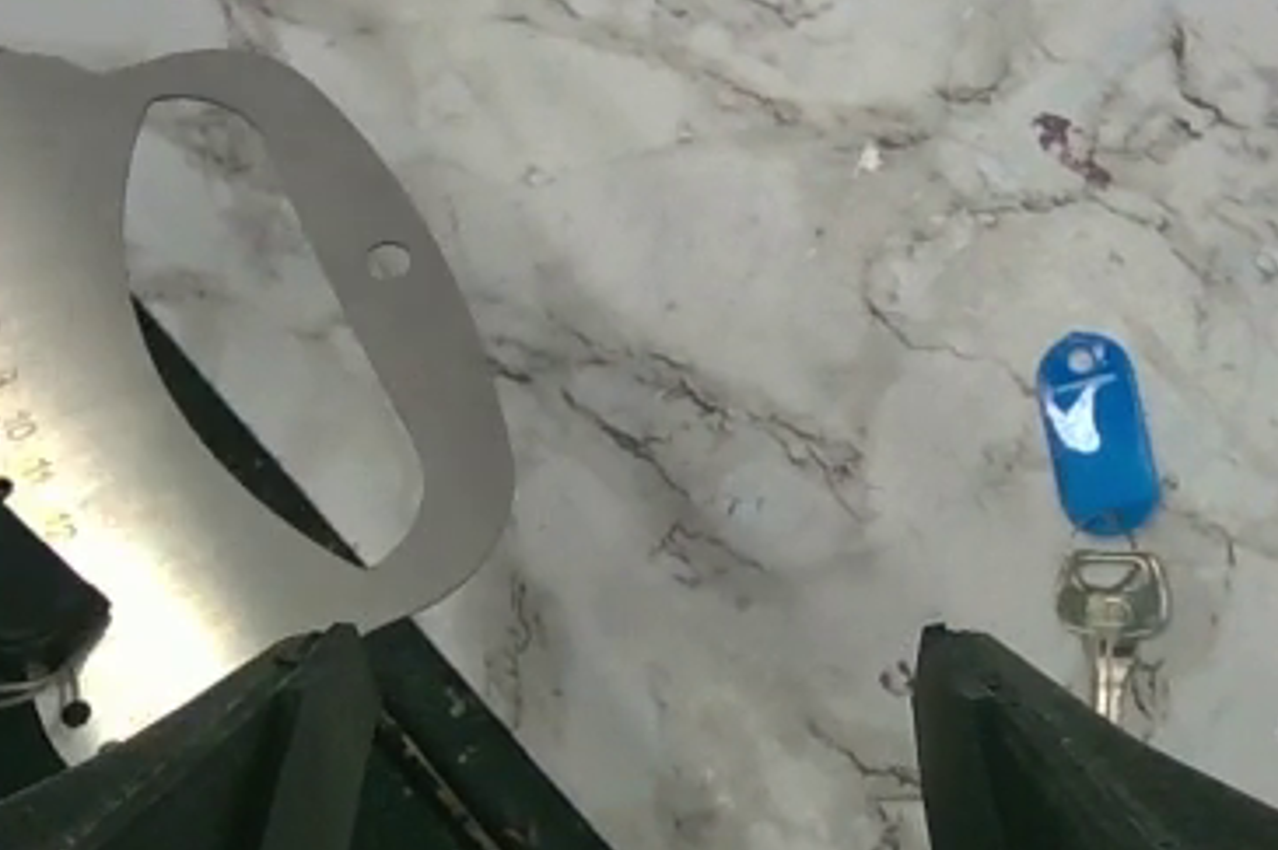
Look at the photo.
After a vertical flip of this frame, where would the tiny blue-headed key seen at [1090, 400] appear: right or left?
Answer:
right
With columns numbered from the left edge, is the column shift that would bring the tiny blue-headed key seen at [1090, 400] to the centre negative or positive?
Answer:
negative
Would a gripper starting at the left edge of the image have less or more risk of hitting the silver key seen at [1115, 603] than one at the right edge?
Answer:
less
